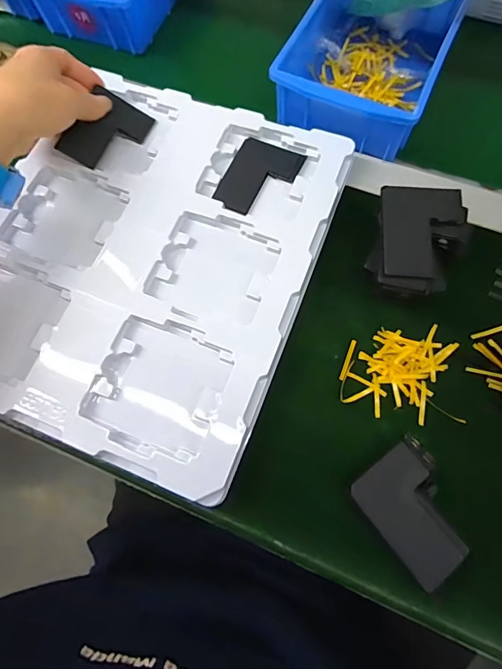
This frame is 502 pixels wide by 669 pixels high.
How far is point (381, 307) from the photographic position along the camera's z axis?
1.094 feet

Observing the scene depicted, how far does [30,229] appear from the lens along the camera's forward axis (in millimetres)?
357

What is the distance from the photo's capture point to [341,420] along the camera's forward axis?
1.016ft

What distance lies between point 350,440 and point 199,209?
0.222m

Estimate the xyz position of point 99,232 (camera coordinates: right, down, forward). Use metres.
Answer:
(-0.130, -0.089, 0.348)

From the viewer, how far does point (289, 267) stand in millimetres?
324

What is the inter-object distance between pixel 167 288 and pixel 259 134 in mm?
175

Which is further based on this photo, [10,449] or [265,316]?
[10,449]

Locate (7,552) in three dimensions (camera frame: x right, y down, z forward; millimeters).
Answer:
(-511, 453, 907)

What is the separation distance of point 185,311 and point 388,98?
0.298 meters

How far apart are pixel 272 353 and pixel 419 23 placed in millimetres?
395

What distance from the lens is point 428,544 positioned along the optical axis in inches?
10.87

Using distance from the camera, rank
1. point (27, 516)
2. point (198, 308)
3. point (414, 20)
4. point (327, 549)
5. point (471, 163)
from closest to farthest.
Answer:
point (327, 549) → point (198, 308) → point (414, 20) → point (471, 163) → point (27, 516)

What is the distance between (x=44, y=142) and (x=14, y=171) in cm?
9.3

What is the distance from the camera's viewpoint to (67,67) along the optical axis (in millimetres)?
344

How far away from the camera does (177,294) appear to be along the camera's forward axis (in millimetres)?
328

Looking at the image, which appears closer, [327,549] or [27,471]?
[327,549]

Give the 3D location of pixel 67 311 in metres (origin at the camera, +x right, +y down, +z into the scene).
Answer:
(-0.144, -0.020, 0.324)

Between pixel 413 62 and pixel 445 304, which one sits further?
pixel 413 62

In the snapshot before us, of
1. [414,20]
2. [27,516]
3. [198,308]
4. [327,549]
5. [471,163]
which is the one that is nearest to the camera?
[327,549]

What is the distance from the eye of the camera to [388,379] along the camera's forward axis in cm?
31.7

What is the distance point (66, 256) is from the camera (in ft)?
1.125

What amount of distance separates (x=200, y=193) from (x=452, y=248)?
21.2 centimetres
